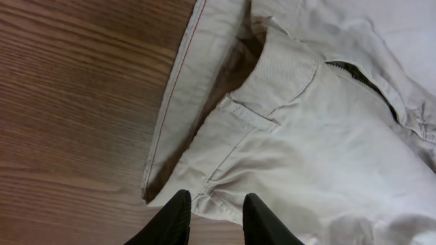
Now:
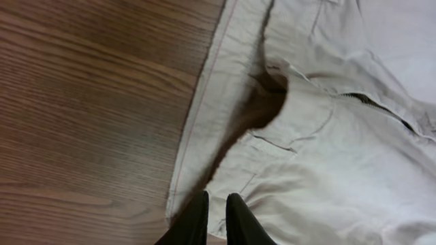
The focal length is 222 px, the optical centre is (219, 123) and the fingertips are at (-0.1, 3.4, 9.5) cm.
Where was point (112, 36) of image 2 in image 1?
[116, 19]
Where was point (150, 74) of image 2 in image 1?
[155, 58]
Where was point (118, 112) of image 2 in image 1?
[124, 98]
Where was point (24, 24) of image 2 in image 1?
[28, 7]
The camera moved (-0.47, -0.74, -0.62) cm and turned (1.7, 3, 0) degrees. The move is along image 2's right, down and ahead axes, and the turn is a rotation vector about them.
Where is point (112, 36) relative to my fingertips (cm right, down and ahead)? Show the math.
Same point in image 1: (116, 19)
Lens distortion: small
With the camera's turn undone = (116, 19) rotated by (-1.7, -3, 0) degrees = (103, 24)
Parallax in y = 24 − 36 = -12 px
Pixels from centre = 24 − 123 = -99 px
Depth = (focal length × move down − pixels from centre × move ahead) / parallax = (222 × (-0.74) − (-99) × (-0.62)) / (-12) = (-164.28 − 61.38) / (-12) = -225.66 / (-12) = 18.8 cm
Right of the camera = (x − centre x) × depth / focal length = (112 − 219) × 18.8 / 222 = -9.1 cm
Down from the camera = (y − centre y) × depth / focal length = (36 − 123) × 18.8 / 222 = -7.4 cm
From the fingertips = (right, down, depth) − fingertips = (-9.1, -7.4, 18.8) − (-0.1, 3.4, 9.5) = (-9.0, -10.8, 9.3) cm
Would the fingertips close on that exact spot? no
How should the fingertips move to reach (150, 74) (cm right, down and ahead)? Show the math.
Same point in image 1: (155, 58)
Lens distortion: small
With the camera's turn undone = (155, 58) rotated by (-1.7, -3, 0) degrees = (143, 64)
Parallax in y = 64 − 74 = -10 px
Pixels from centre = 64 − 123 = -59 px
Depth = (focal length × move down − pixels from centre × move ahead) / parallax = (222 × (-0.74) − (-59) × (-0.62)) / (-10) = (-164.28 − 36.58) / (-10) = -200.86 / (-10) = 20.1 cm
Right of the camera = (x − centre x) × depth / focal length = (150 − 219) × 20.1 / 222 = -6.2 cm
Down from the camera = (y − centre y) × depth / focal length = (74 − 123) × 20.1 / 222 = -4.4 cm
From the fingertips = (right, down, depth) − fingertips = (-6.2, -4.4, 20.1) − (-0.1, 3.4, 9.5) = (-6.1, -7.8, 10.6) cm
Would the fingertips close on that exact spot? no
